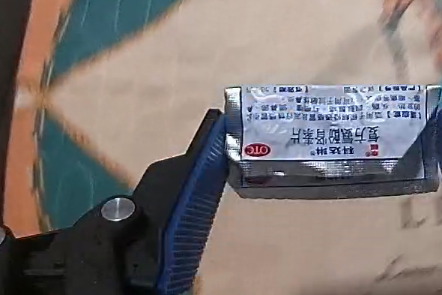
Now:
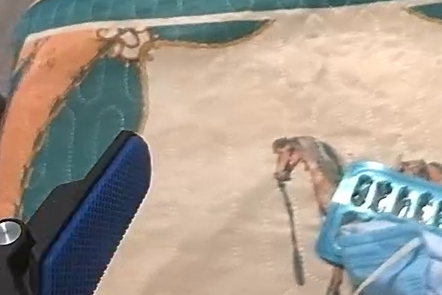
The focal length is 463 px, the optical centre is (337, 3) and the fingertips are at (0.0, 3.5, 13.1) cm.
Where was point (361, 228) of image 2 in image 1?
out of view
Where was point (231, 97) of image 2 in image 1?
out of view
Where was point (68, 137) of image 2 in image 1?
out of view
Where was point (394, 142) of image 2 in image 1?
out of view
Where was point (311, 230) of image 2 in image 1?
[426, 87]
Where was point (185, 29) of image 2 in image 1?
out of view
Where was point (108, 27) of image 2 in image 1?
out of view
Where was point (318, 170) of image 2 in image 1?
[435, 13]
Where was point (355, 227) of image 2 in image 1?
out of view
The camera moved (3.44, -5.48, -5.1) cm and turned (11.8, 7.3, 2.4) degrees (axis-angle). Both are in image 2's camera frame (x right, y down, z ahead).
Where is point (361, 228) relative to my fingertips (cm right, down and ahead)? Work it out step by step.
Same point in image 1: out of view, so can't triangulate
Estimated depth ≈ 22.2 cm
Right of the camera ≈ 1.3 cm
Down from the camera ≈ 11.8 cm
Offset = (right, down, depth) - fingertips = (1.3, 11.8, 22.2) - (0.0, 3.5, 13.1) = (1.3, 8.3, 9.1) cm
Would closing now pinch that exact spot? no
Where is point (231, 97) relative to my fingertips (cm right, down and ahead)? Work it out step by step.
Same point in image 1: out of view, so can't triangulate
Estimated depth ≈ 31.2 cm
Right of the camera ≈ -7.4 cm
Down from the camera ≈ 6.5 cm
Offset = (right, down, depth) - fingertips = (-7.4, 6.5, 31.2) - (0.0, 3.5, 13.1) = (-7.4, 3.0, 18.1) cm
Would closing now pinch that exact spot? no
